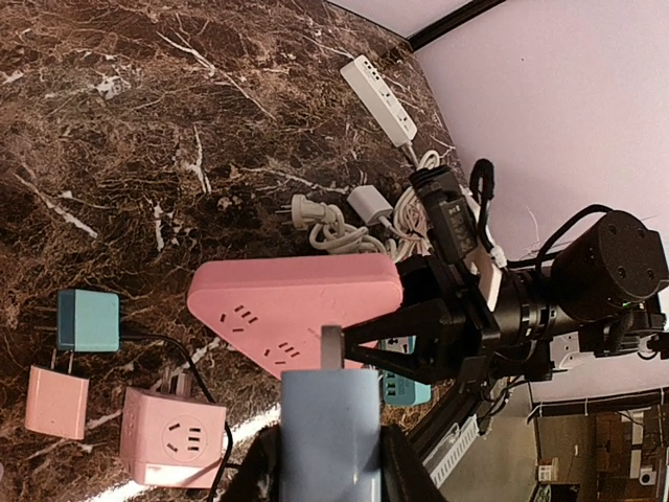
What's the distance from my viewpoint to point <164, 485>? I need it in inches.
Roughly 6.8 inches from the viewpoint.
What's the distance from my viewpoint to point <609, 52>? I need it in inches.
Roughly 20.3 inches from the viewpoint.
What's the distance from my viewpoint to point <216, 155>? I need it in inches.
Roughly 12.9 inches from the viewpoint.
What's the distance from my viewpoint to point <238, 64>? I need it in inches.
Roughly 14.7 inches from the viewpoint.
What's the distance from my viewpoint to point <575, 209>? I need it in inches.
Roughly 25.9 inches from the viewpoint.
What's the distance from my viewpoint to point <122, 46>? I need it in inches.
Roughly 10.8 inches from the viewpoint.
